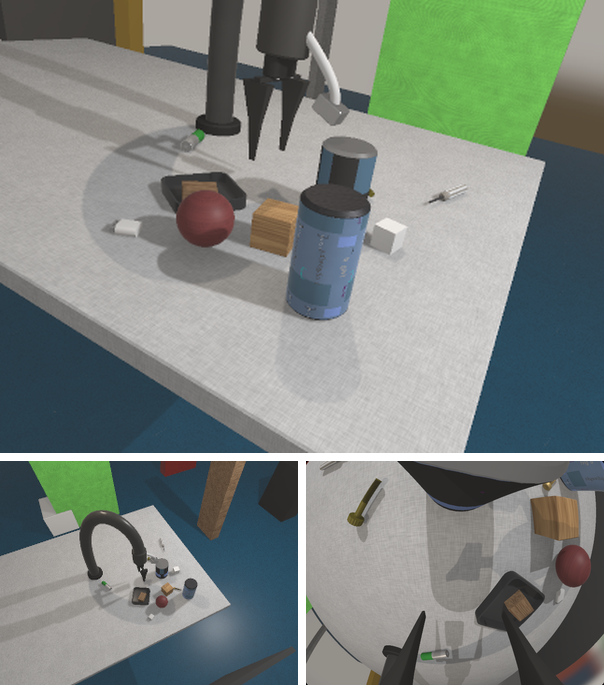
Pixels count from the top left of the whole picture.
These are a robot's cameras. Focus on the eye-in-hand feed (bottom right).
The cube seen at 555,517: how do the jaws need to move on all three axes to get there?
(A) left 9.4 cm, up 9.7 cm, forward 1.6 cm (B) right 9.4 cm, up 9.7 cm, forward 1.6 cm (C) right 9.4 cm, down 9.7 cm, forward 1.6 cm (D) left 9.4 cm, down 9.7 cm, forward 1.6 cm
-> (B) right 9.4 cm, up 9.7 cm, forward 1.6 cm
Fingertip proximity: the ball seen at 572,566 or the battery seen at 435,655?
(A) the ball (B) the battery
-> (A) the ball
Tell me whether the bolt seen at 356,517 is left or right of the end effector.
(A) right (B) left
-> (B) left
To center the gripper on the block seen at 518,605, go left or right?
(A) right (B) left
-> (A) right
